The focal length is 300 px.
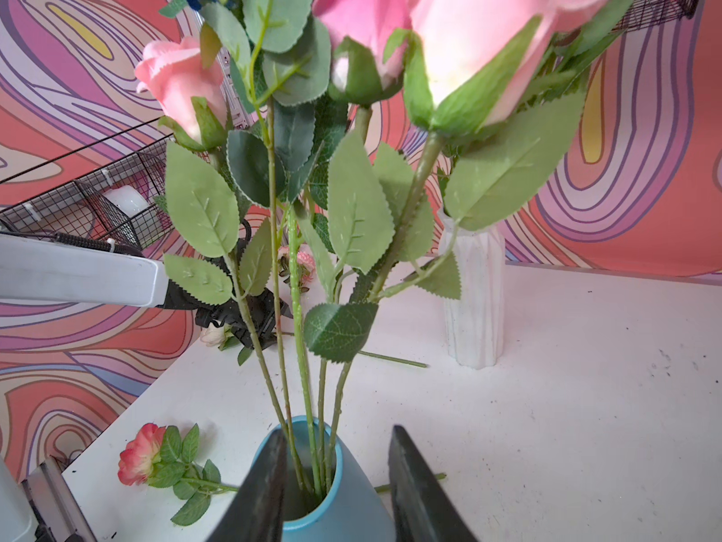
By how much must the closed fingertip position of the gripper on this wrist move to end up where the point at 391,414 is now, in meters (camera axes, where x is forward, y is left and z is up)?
(0.366, -0.051, -0.150)

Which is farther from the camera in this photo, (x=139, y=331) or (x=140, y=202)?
(x=139, y=331)

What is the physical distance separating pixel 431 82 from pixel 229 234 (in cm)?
14.8

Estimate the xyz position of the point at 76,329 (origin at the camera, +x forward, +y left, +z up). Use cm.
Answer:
(53.5, 54.7, -10.5)

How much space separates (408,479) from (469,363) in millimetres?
445

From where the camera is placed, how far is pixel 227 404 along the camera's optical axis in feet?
1.761

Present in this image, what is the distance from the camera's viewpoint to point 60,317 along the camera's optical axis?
1.687ft

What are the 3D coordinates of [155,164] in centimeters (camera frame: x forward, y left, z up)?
(59.7, 43.2, 20.8)

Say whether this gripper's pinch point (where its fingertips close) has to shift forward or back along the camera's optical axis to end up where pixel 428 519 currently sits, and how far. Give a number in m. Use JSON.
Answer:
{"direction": "back", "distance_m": 0.031}

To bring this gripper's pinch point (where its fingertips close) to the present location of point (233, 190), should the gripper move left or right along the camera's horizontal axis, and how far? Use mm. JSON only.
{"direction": "left", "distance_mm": 78}

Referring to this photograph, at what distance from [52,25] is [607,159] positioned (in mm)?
948

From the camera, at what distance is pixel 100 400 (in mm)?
580

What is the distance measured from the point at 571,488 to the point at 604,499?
28mm

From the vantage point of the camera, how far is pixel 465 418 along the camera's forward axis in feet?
1.428

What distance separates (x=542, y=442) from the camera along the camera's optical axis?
15.51 inches

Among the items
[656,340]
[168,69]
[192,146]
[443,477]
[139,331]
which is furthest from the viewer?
[139,331]

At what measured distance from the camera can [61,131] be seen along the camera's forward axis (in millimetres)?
484

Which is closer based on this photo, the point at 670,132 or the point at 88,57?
the point at 670,132

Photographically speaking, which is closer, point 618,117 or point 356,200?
point 356,200

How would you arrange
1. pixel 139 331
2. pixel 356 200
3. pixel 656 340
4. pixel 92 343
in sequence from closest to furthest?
pixel 356 200 → pixel 656 340 → pixel 92 343 → pixel 139 331

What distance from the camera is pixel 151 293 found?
0.352 meters

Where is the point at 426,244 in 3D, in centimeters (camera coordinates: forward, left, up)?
(13.8, -2.8, 1.1)

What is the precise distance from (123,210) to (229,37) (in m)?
0.465

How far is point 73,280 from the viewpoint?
286 millimetres

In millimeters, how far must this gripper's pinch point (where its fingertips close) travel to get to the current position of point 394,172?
100

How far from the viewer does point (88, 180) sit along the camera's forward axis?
0.506m

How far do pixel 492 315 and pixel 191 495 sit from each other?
48.7 cm
